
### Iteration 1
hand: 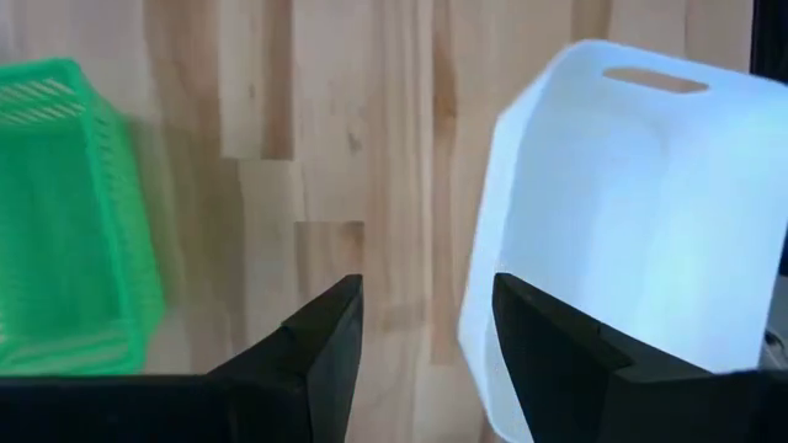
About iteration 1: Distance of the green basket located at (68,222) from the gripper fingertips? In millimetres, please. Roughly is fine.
Distance is 253 millimetres.

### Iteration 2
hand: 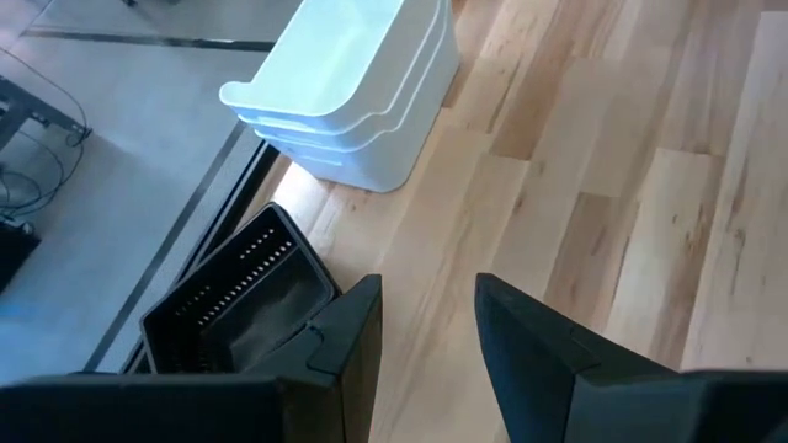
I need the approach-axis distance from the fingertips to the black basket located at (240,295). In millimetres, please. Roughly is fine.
Close to 240 millimetres.

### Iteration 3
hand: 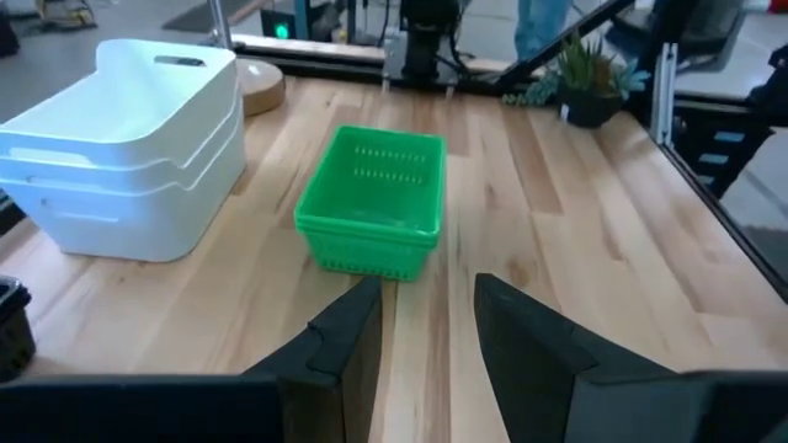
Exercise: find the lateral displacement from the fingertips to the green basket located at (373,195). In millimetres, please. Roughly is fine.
Probably 37 millimetres to the left.
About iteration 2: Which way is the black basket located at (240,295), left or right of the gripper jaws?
Confirmed: left.
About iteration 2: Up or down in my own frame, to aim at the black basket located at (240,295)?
In the picture, down.
